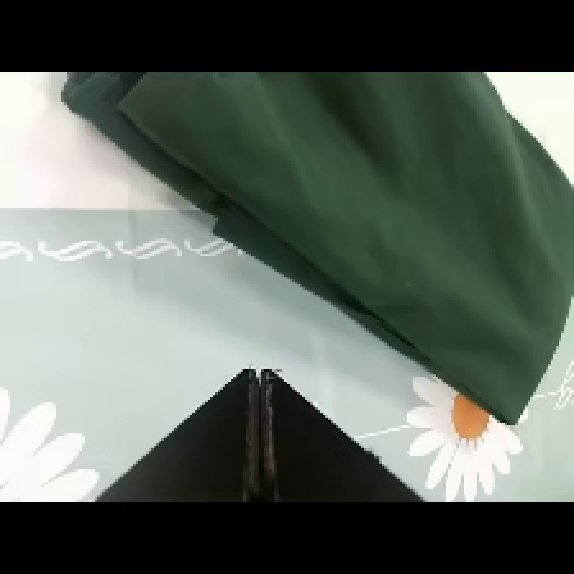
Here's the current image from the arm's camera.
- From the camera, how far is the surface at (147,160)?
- 0.287 metres.
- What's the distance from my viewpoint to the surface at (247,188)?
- 0.297 metres.
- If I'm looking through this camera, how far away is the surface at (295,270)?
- 0.332 metres.
